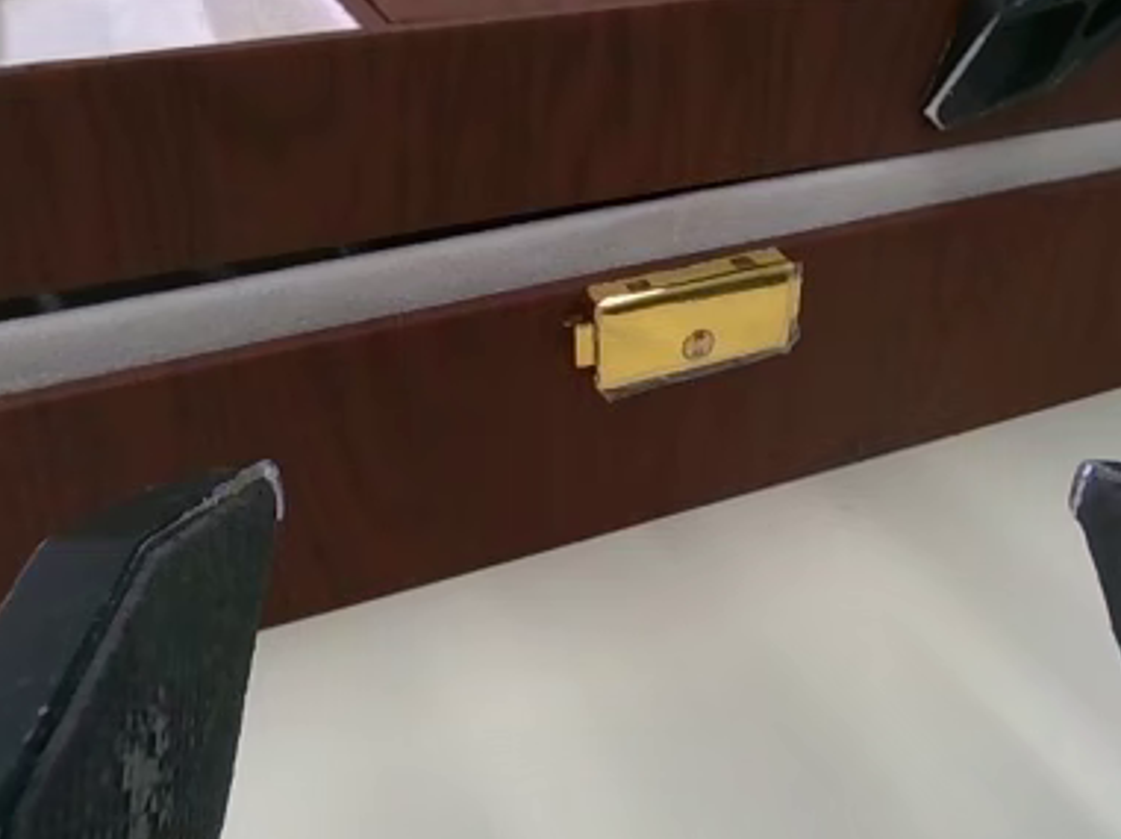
How long is the gold clasp @ (707, 316) from one end to the other? Answer: 3.6cm.
how wide the gold clasp @ (707, 316) is? Answer: 1.6cm.
Give me the range from the camera to the reddish-brown wood-grain jewelry box @ (280, 160). Answer: 14.8cm.
Along the viewing direction, how far away is the gold clasp @ (707, 316)? Answer: 17.2cm.
